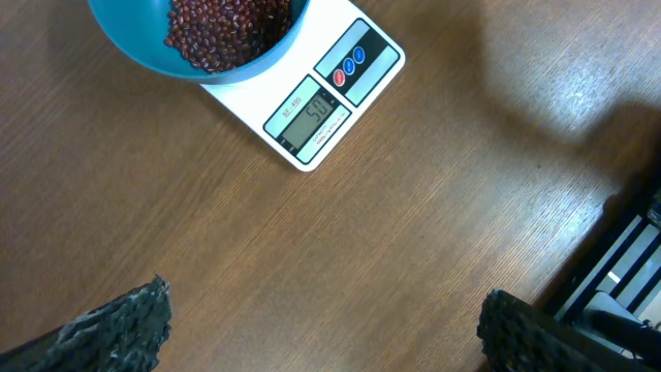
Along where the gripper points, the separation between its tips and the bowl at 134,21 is 22.7 cm.
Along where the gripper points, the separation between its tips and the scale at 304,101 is 24.8 cm.
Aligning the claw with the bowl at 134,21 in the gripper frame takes 15.8 cm left and 7.4 cm up.
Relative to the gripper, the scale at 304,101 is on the left.
